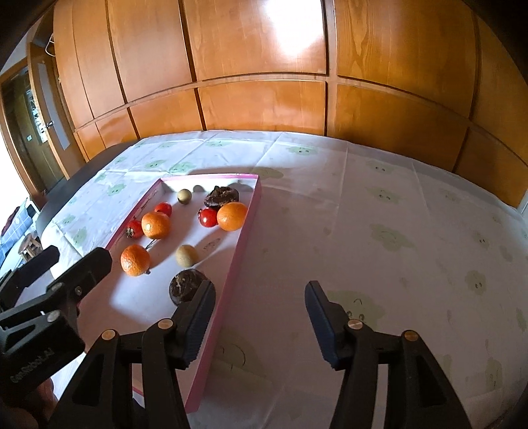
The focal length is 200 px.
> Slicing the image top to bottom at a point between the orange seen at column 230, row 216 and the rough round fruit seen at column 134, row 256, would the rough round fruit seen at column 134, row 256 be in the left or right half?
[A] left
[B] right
A
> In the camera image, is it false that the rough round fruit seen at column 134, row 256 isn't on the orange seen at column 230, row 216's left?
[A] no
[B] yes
B
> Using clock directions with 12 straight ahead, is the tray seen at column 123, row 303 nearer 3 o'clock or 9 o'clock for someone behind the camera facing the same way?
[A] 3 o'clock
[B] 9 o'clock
B
